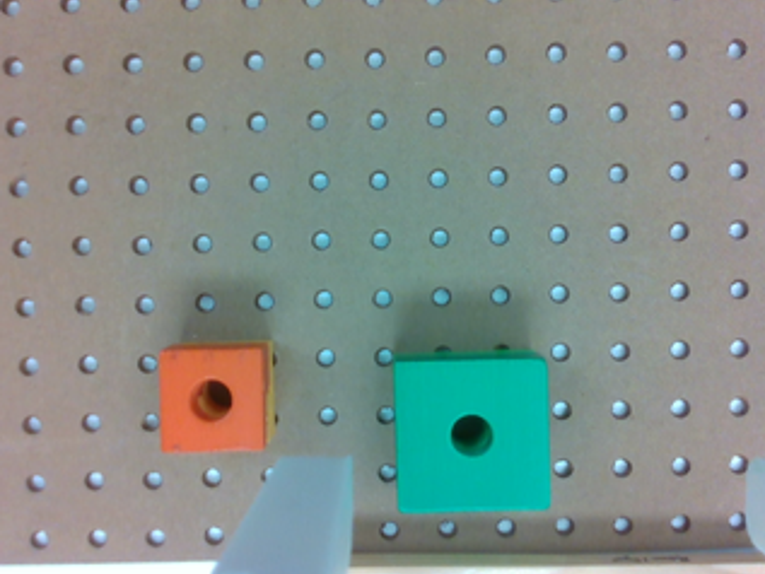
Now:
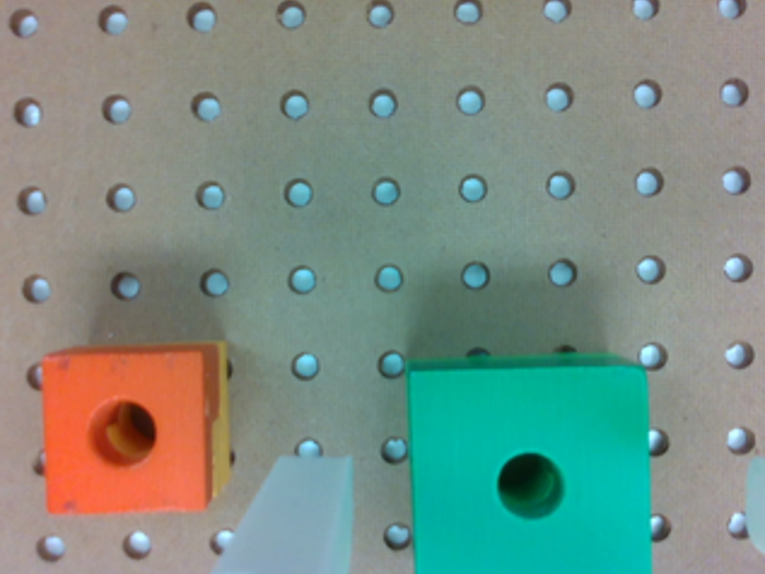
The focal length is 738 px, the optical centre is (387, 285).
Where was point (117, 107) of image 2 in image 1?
[199, 181]
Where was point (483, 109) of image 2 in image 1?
[447, 184]
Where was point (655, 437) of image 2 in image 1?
[562, 406]
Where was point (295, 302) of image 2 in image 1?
[319, 314]
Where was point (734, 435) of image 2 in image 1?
[617, 406]
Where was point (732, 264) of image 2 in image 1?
[615, 289]
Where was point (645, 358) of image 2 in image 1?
[556, 353]
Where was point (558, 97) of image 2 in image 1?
[497, 175]
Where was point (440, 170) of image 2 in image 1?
[417, 225]
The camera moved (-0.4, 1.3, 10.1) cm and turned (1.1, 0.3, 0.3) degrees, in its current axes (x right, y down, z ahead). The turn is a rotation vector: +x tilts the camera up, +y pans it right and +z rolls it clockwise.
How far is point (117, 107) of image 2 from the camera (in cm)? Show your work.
In image 1: (199, 181)
Lens distortion: small
With the camera's turn undone = (199, 181) rotated by (-1.1, -0.3, -0.3) degrees = (195, 196)
Disparity in y = 196 - 107 = 89 px
Pixels from centre = 196 - 285 = -89 px
Depth = (focal length × move down - pixels from centre × move ahead) / disparity = (738 × 1.3 - (-89) × 10.1) / 89 = (959.4 - (-898.9)) / 89 = 1858.3 / 89 = 20.9 cm
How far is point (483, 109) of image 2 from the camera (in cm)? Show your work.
In image 1: (447, 184)
Lens distortion: small
With the camera's turn undone = (447, 184) rotated by (-1.1, -0.3, -0.3) degrees = (442, 198)
Disparity in y = 198 - 109 = 89 px
Pixels from centre = 198 - 285 = -87 px
Depth = (focal length × move down - pixels from centre × move ahead) / disparity = (738 × 1.3 - (-87) × 10.1) / 89 = (959.4 - (-878.7)) / 89 = 1838.1 / 89 = 20.7 cm
